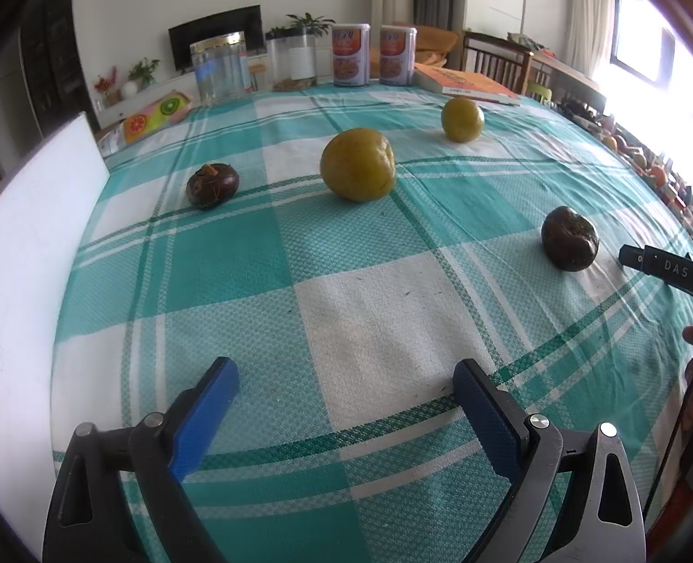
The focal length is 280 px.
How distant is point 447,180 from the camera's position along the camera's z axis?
0.199 metres

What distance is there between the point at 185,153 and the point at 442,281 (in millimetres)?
286

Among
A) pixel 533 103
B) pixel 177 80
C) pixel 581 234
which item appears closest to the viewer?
pixel 581 234

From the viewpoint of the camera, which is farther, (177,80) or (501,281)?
(177,80)

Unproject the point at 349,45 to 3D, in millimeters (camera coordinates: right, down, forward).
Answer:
(6, -370, 325)

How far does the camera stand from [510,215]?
177 millimetres

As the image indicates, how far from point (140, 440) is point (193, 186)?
0.168m

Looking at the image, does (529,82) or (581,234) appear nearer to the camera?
(581,234)

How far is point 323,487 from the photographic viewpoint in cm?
8.1

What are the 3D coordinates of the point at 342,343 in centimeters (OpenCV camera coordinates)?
(-0.2, 2.6, 11.8)

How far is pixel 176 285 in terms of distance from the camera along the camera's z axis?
0.450 feet

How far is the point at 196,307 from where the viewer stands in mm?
129

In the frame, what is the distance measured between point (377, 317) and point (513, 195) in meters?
0.166

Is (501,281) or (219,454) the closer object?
(219,454)

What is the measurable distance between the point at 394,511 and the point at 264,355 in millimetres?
83

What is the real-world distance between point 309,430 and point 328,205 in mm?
132

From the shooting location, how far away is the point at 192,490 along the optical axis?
7.6 cm

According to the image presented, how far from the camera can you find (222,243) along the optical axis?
0.514ft

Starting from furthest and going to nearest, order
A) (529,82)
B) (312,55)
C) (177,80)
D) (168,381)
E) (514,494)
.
(177,80)
(529,82)
(312,55)
(168,381)
(514,494)

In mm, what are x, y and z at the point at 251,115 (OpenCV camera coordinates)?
(-122, -214, 302)

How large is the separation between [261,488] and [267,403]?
3.6 centimetres

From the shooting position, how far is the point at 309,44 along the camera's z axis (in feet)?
1.075

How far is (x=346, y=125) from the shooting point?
26.5cm
